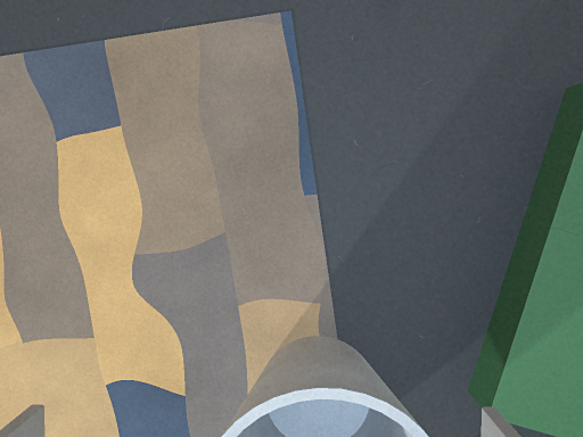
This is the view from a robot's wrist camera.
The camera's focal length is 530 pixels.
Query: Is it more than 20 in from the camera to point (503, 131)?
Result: no
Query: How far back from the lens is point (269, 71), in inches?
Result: It's roughly 8.3 in from the lens.
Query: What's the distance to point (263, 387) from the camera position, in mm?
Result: It's roughly 159 mm from the lens.
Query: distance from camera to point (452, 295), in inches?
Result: It's 8.5 in away.
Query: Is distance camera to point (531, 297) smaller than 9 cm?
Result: no
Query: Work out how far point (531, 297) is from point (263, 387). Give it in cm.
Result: About 10.2 cm.
